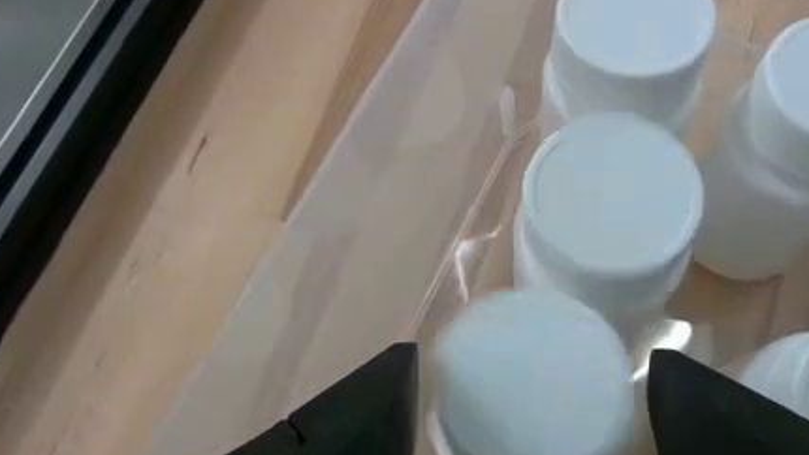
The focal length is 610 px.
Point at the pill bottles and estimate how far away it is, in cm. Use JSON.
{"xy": [612, 194], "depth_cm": 12.5}
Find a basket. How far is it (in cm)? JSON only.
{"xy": [315, 230], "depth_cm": 21.1}
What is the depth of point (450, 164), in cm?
21.7
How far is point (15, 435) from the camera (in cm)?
19.2
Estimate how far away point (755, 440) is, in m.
0.071
